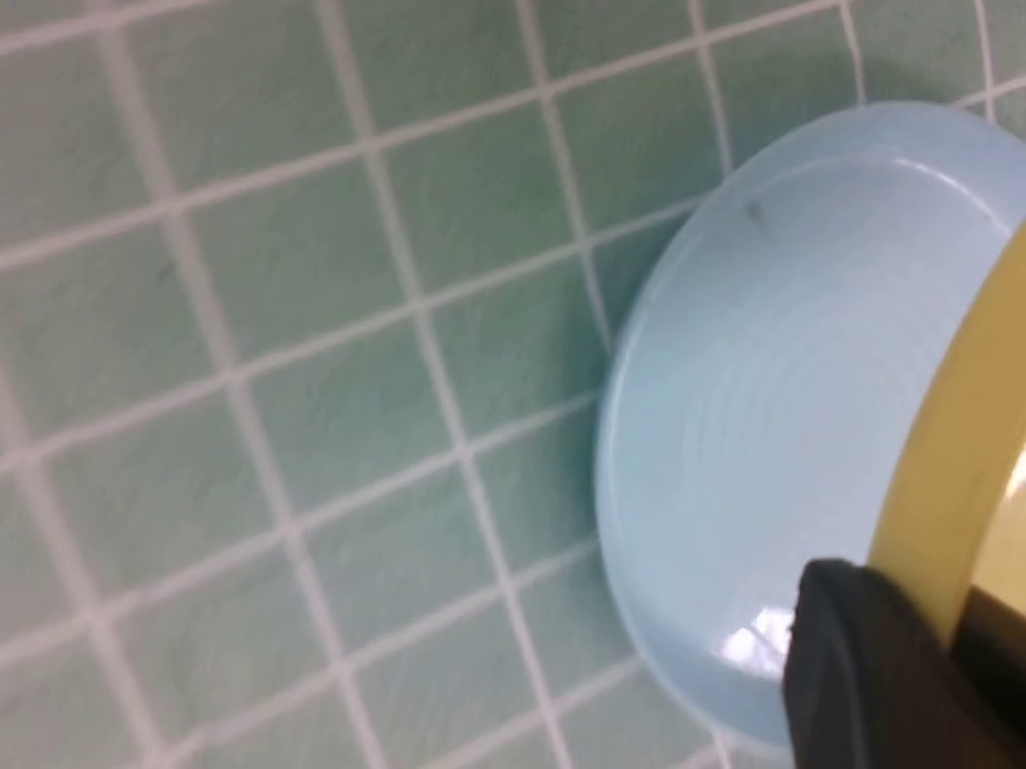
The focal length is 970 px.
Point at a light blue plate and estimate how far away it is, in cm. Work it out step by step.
Pixel: (789, 332)
Endpoints: (649, 665), (899, 105)
Size in pixels = sqrt((899 - 649)**2 + (665 - 105)**2) = 613 px
Actual size ~ 15.3 cm
Distance = focal length * actual size / size in pixels = 970 * 15.3 / 613 = 24.2 cm
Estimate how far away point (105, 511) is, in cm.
20.7
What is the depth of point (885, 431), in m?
0.265
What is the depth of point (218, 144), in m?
0.204
